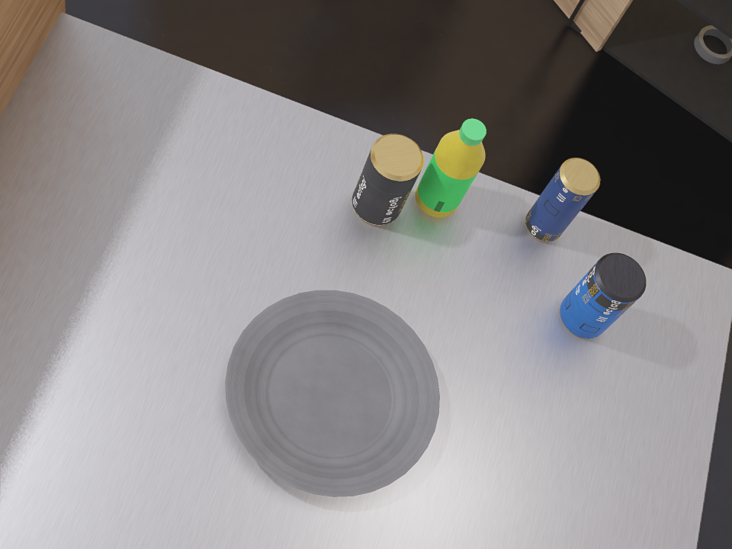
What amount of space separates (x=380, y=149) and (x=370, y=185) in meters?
0.05

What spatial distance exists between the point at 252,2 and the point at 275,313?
4.341ft

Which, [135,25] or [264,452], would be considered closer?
[264,452]

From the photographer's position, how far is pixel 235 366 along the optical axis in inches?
49.73

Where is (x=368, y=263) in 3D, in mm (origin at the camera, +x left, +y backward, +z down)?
(-3, -1383, -14)

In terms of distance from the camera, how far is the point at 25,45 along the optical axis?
135.6cm

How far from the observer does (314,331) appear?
1319 mm

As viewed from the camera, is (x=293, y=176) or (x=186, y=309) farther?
(x=293, y=176)

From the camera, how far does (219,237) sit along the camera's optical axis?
1354 mm

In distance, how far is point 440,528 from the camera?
4.113 ft

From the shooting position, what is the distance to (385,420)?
1.29 m

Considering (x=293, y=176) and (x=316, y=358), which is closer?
(x=316, y=358)

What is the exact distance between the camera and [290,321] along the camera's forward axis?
4.299 ft

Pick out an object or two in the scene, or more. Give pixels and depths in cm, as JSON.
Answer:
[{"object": "can", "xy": [387, 178], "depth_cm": 130.5}]

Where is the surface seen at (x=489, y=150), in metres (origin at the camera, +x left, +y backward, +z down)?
(-0.273, -2.405, -0.273)

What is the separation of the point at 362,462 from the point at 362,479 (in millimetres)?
24

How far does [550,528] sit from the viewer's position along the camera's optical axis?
1.28 m

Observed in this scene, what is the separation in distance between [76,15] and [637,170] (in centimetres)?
127.9
